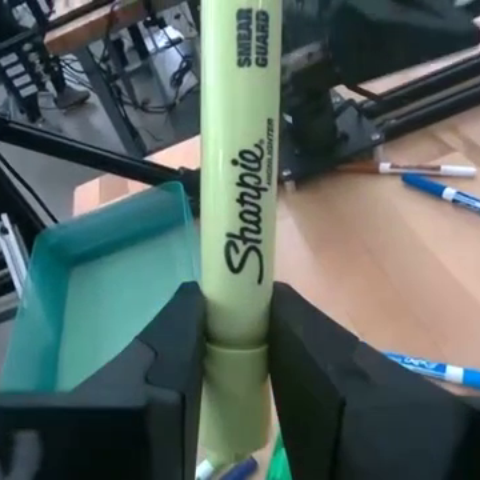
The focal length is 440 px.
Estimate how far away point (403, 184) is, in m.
0.454
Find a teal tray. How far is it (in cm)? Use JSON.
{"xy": [114, 259], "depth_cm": 53.7}
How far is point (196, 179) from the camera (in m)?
0.526
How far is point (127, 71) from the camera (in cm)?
270.3
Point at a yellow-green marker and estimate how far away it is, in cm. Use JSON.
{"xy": [242, 22], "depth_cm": 9.0}
